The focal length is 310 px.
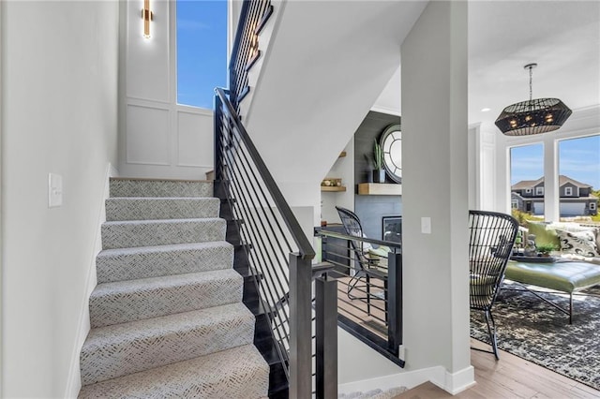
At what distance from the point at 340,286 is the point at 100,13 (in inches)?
153

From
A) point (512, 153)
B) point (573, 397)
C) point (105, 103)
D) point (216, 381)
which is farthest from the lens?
point (512, 153)

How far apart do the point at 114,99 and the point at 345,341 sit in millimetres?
3290

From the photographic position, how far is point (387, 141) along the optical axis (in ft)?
18.5

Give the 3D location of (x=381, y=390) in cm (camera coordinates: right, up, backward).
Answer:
(62, -145, -232)

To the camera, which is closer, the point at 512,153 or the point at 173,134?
the point at 173,134

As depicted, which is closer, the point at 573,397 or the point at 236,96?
the point at 573,397

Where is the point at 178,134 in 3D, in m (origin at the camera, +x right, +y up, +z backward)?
(-1.62, 0.87, -4.07)

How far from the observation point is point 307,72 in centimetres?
251

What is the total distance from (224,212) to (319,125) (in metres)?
1.25

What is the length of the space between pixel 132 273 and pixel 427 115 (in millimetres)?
2186

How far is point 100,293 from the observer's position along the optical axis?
5.38 feet

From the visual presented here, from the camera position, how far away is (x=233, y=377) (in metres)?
1.49

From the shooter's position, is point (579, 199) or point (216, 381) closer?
point (216, 381)

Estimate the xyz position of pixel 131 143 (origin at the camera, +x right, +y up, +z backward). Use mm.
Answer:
(-2068, 686, -3750)

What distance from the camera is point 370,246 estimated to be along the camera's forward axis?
457 centimetres

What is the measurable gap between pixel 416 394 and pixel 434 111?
1.81 m

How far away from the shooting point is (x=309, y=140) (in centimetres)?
313

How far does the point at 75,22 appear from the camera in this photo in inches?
55.8

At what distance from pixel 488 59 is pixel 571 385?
3.35 meters

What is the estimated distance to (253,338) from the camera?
70.6 inches

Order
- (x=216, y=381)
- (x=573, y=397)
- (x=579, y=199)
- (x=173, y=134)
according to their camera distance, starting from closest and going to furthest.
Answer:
(x=216, y=381) < (x=573, y=397) < (x=173, y=134) < (x=579, y=199)

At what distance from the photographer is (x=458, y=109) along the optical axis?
195 centimetres
